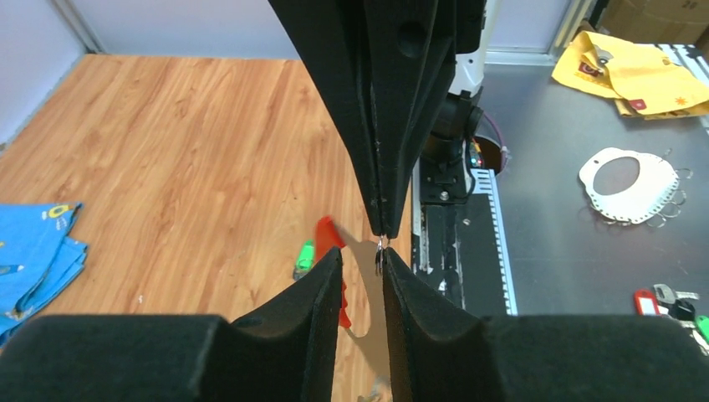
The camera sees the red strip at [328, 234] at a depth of 20.4 inches.
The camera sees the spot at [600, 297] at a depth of 18.0 inches.
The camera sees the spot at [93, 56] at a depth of 30.5 inches.
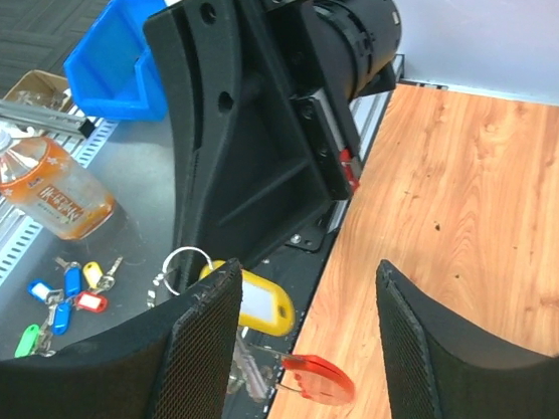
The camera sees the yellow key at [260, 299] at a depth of 6.9 inches.
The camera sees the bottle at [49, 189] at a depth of 24.0 inches.
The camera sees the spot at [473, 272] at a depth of 20.8 inches.
